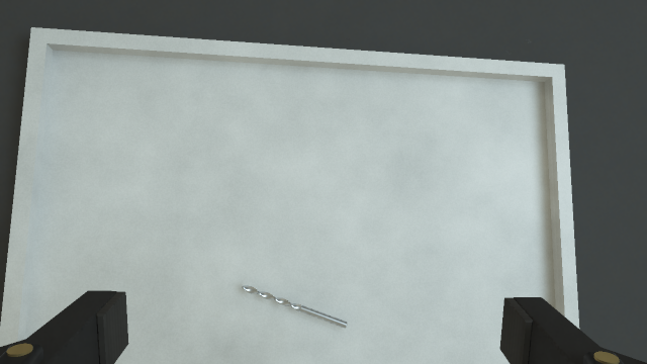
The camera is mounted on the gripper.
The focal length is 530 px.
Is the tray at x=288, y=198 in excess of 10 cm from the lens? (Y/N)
Y
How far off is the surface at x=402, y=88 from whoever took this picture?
~29.3 cm
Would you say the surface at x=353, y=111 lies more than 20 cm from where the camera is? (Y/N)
Y
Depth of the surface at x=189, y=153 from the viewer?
~27.1 cm
